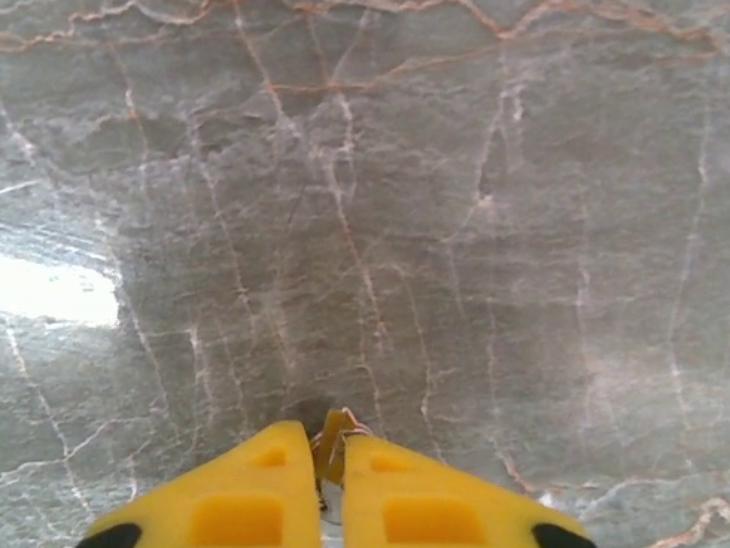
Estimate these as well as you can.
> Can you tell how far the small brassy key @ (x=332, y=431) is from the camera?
Somewhere near 9.1 cm.
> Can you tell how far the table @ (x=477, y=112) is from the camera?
Somewhere near 8.1 cm.
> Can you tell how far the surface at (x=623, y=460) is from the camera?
Somewhere near 10.9 cm.
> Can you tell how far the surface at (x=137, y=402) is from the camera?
Somewhere near 9.1 cm.
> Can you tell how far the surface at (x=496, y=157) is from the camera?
Somewhere near 8.4 cm.
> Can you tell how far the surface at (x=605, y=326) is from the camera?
Somewhere near 9.8 cm.
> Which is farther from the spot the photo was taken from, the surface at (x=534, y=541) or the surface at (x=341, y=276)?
the surface at (x=341, y=276)
